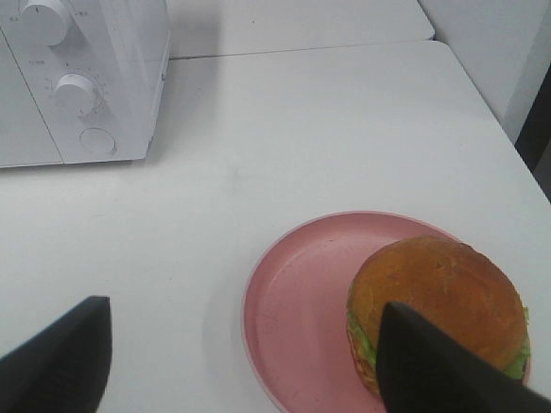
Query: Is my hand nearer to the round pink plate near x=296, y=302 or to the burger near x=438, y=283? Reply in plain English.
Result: closer: the burger
